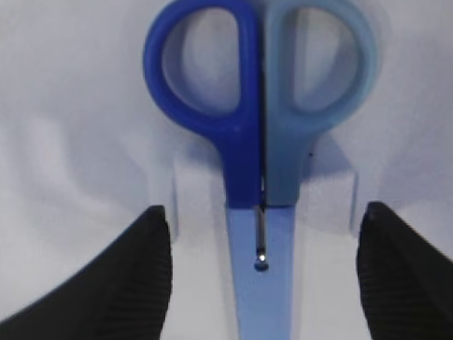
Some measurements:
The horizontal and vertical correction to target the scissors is 0.0 inches right and 0.9 inches up.
